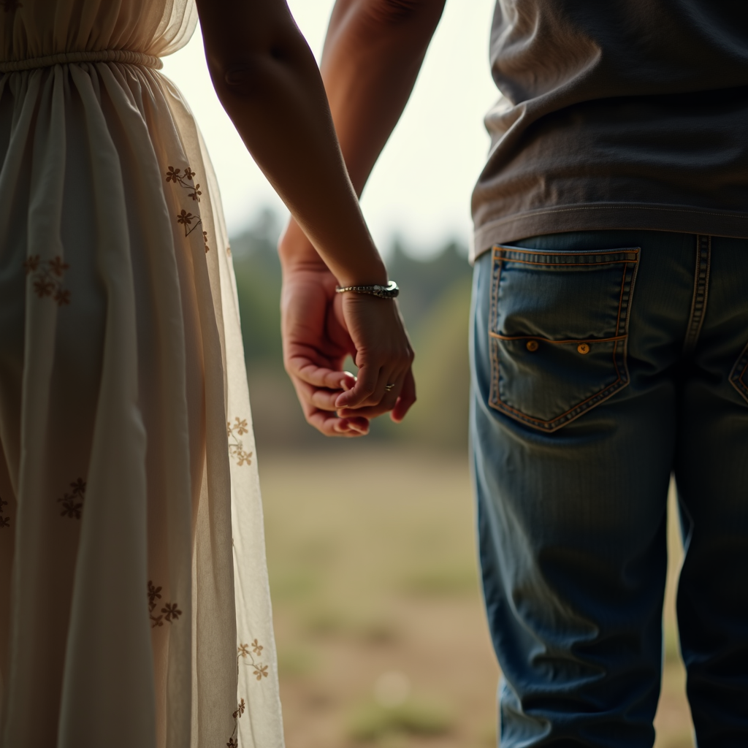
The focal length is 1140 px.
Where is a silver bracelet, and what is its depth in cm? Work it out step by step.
Location: (372, 290)
Opposite edges: (335, 288), (399, 291)
Apparent size = √((399 − 335)² + (291 − 288)²) = 64 px
Real size ≈ 6.2 cm
Depth = focal length × real size / apparent size = 1140 × 6.2 / 64 = 110.4 cm
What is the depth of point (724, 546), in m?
1.107
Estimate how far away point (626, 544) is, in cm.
109.5
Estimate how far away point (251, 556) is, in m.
1.107
